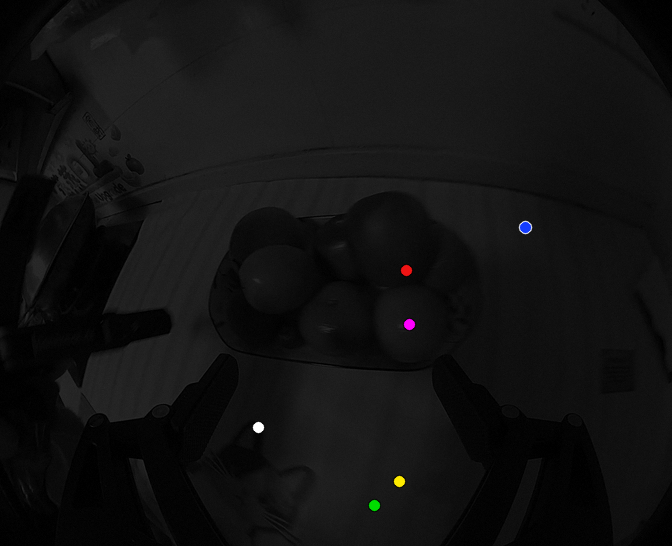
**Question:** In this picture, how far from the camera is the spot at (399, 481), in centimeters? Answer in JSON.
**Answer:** {"estimate_cm": 16}

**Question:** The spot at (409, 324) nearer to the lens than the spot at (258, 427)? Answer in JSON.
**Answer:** {"estimate": true}

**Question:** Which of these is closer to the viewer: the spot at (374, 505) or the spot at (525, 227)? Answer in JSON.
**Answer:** {"estimate": "spot at (374, 505)"}

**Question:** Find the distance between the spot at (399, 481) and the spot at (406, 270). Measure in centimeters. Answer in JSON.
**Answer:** {"estimate_cm": 17}

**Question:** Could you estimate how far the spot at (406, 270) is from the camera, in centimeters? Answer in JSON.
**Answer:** {"estimate_cm": 15}

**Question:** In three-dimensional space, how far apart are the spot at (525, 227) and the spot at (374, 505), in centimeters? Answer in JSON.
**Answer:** {"estimate_cm": 32}

